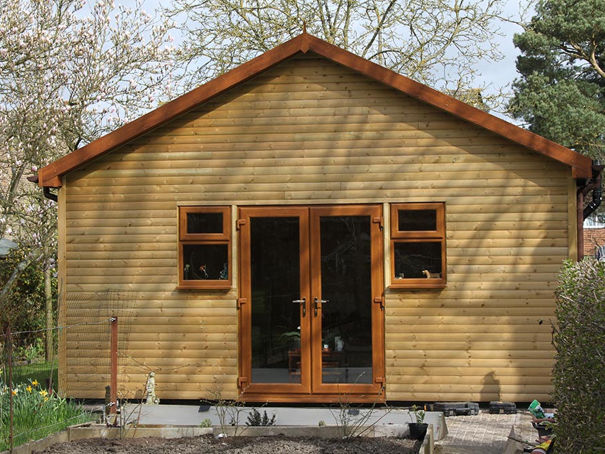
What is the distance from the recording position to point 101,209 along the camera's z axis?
10.6 meters

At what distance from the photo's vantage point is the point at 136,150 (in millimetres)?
10573

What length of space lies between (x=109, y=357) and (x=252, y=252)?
227 centimetres

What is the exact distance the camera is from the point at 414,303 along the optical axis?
1015cm

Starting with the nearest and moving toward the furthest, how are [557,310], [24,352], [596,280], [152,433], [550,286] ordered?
1. [596,280]
2. [557,310]
3. [152,433]
4. [550,286]
5. [24,352]

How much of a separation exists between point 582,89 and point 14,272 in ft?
72.0

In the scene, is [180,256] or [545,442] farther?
[180,256]

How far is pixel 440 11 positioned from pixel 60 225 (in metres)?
13.7

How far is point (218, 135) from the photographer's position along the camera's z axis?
10.5 meters

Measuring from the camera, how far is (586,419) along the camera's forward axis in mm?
5011

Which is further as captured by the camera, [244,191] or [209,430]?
[244,191]

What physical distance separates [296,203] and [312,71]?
66.7 inches

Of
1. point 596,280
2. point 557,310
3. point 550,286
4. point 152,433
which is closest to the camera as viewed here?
point 596,280

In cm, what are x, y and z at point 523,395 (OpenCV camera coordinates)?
(268, 204, 994)

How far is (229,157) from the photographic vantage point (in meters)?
10.5

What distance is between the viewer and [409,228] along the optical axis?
10.2 metres

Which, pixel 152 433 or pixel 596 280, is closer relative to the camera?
pixel 596 280

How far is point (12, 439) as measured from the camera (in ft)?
21.9

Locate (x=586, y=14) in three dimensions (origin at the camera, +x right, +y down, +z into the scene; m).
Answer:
(10.14, -7.59, 29.24)

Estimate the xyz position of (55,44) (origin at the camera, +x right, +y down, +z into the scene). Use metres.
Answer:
(-3.99, -2.95, 13.32)

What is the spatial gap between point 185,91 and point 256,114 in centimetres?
1115

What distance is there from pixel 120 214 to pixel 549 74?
77.2ft

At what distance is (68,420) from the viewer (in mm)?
7934
